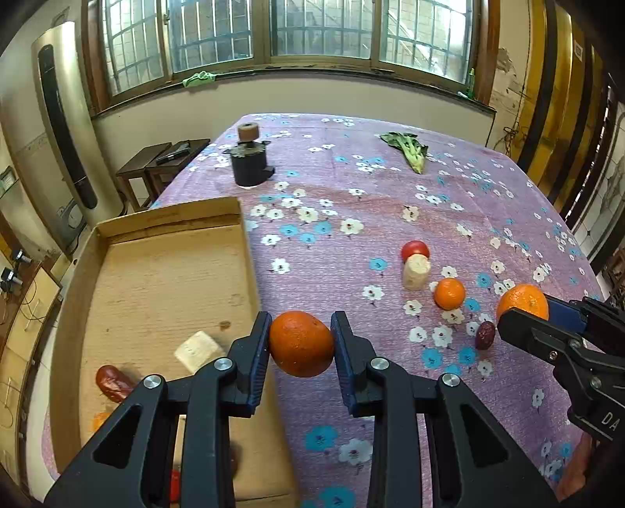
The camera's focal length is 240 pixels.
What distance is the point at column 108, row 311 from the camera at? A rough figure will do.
approximately 19 cm
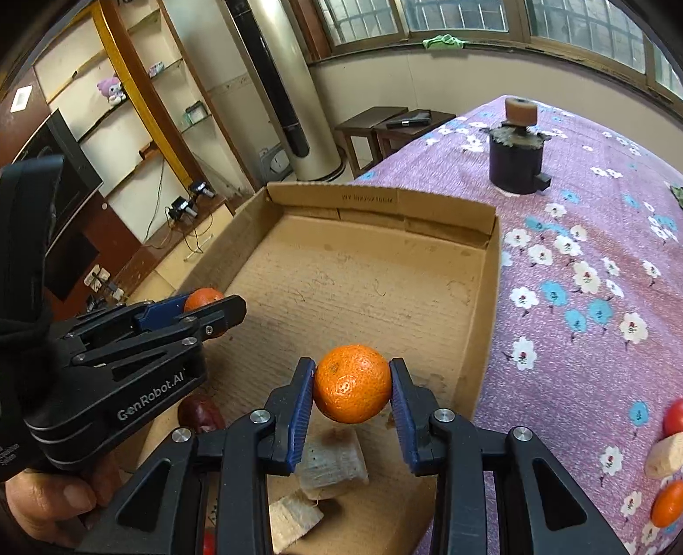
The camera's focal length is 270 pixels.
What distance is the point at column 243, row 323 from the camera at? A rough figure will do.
approximately 19 cm
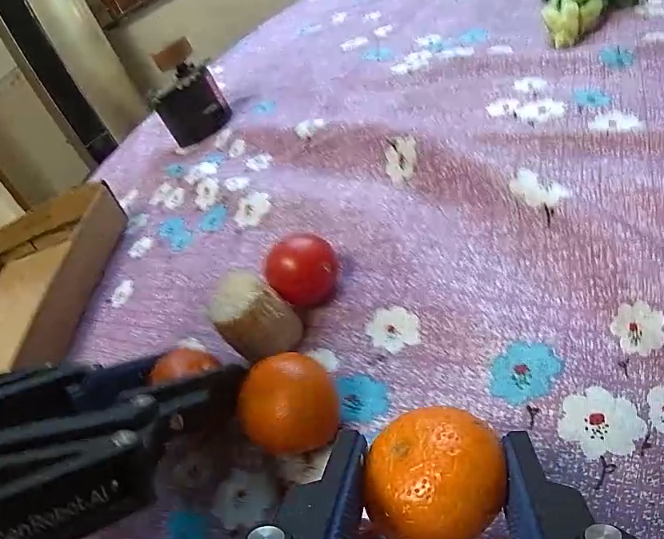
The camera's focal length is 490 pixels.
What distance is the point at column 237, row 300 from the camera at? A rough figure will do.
approximately 19 cm
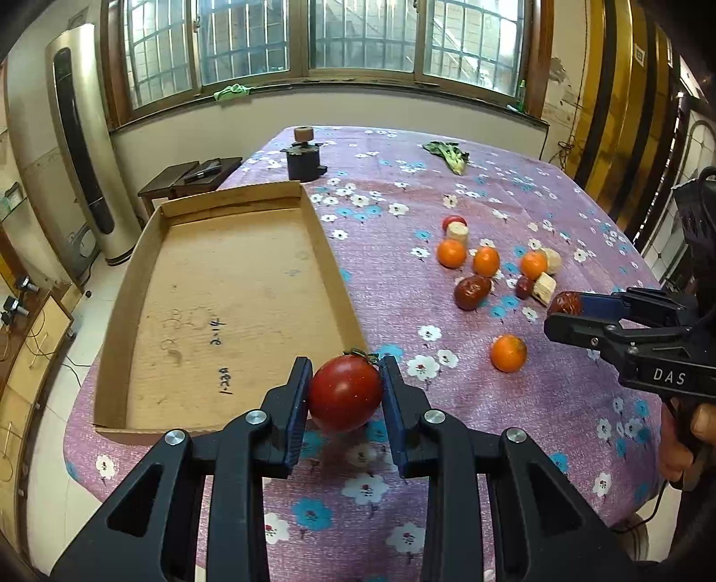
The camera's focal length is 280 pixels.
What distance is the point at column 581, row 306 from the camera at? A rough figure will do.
approximately 14 cm
